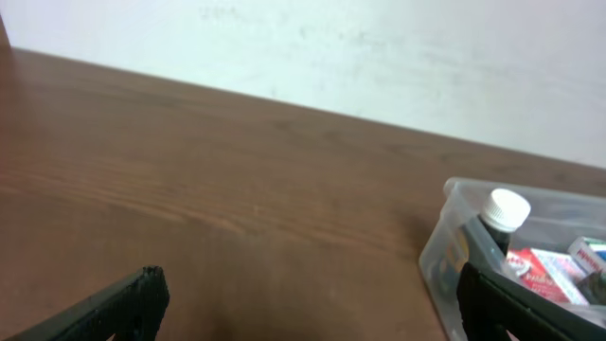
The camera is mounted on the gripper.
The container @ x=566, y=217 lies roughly 361 mm from the fingertips.
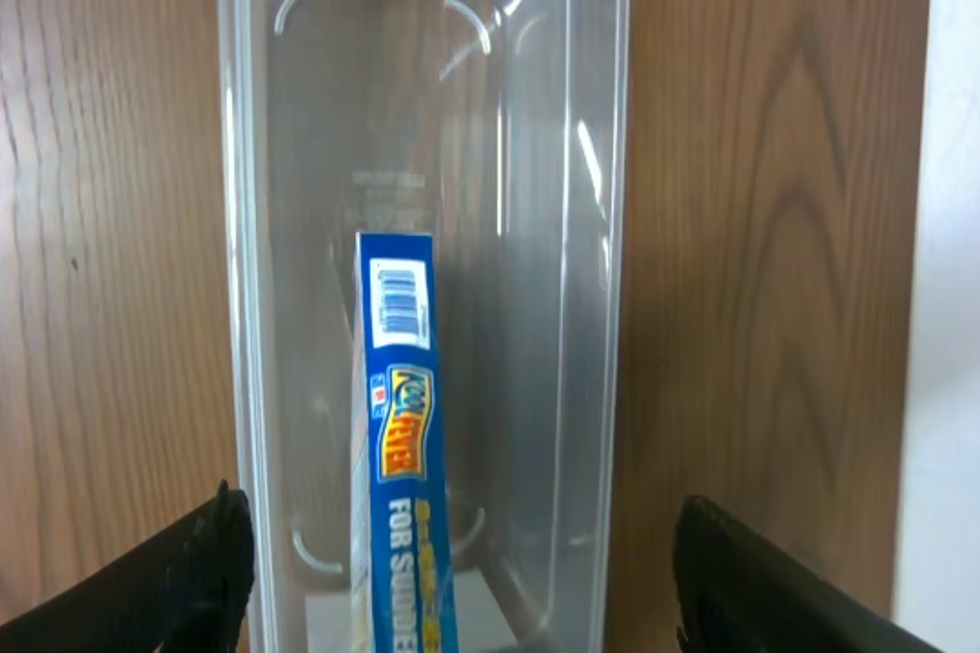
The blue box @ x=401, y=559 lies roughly 66 mm from the fingertips.
